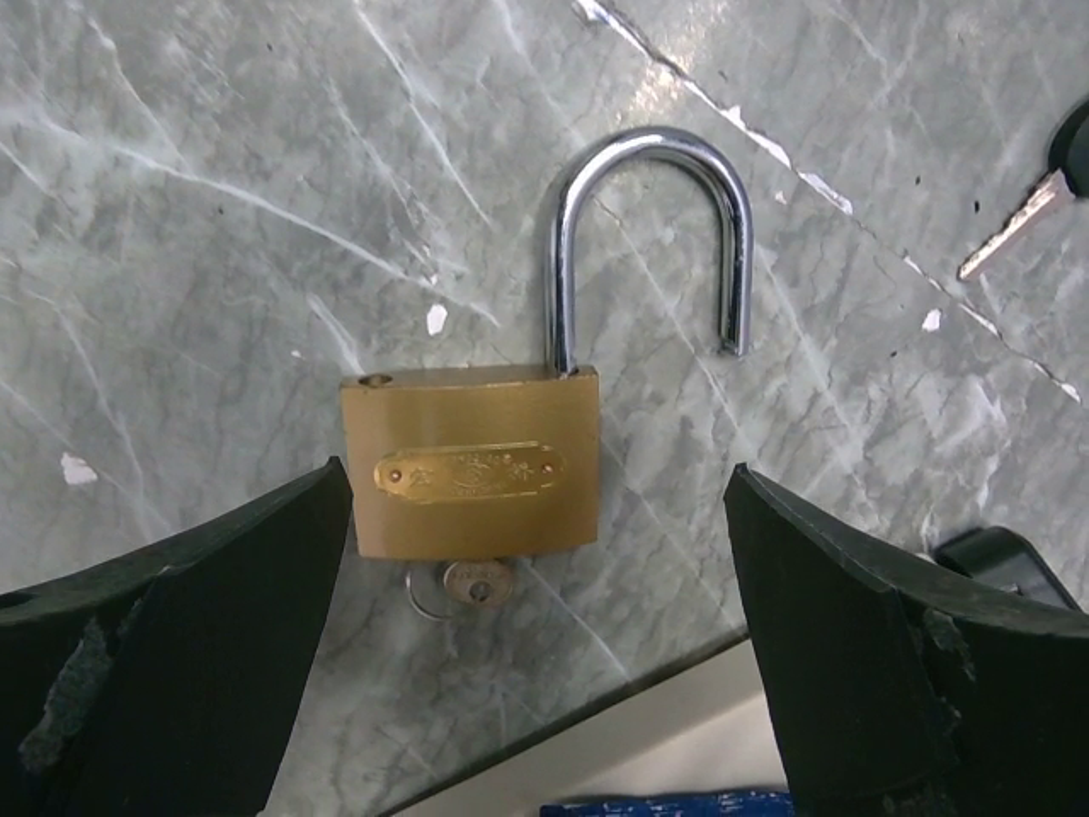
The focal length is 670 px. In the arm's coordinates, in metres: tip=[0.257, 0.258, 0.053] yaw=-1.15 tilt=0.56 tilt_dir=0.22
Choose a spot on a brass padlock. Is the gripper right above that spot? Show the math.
Brass padlock: at (470, 460)
Spot straight below the gripper: (524, 441)
Error right in the image ≈ -0.014 m
Error up in the image ≈ -0.005 m
Image right, in the arm's axes = (cos(yaw), sin(yaw)) = (cos(-1.15), sin(-1.15)) = (0.408, -0.913)
Image up, in the arm's axes = (-sin(yaw), cos(yaw)) = (0.913, 0.408)
Move = error right · image right + error up · image up = -0.014 · (0.408, -0.913) + (-0.005) · (0.913, 0.408) = (-0.010, 0.011) m
Goal = tip + move = (0.257, 0.258) + (-0.010, 0.011) = (0.247, 0.269) m
Length of the move = √((-0.010)² + 0.011²) = 0.015 m
Lined up (within 0.02 m)? 0.015 < 0.02, so yes
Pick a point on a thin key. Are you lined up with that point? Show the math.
Thin key: at (1064, 186)
Spot straight below the gripper: (524, 441)
Error right in the image ≈ 0.152 m
Error up in the image ≈ 0.065 m
Image right, in the arm's axes = (cos(yaw), sin(yaw)) = (cos(-1.15), sin(-1.15)) = (0.408, -0.913)
Image up, in the arm's axes = (-sin(yaw), cos(yaw)) = (0.913, 0.408)
Move = error right · image right + error up · image up = 0.152 · (0.408, -0.913) + 0.065 · (0.913, 0.408) = (0.121, -0.112) m
Goal = tip + move = (0.257, 0.258) + (0.121, -0.112) = (0.378, 0.146) m
Length of the move = √(0.121² + (-0.112)²) = 0.165 m
Lined up (within 0.02 m)? 0.165 ≥ 0.02, so no
